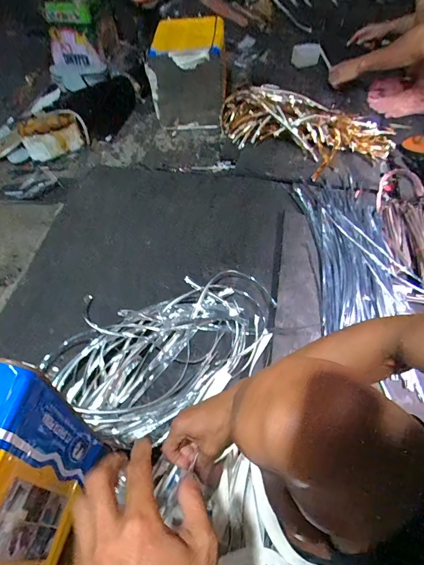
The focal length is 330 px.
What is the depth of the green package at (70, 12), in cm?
138.3
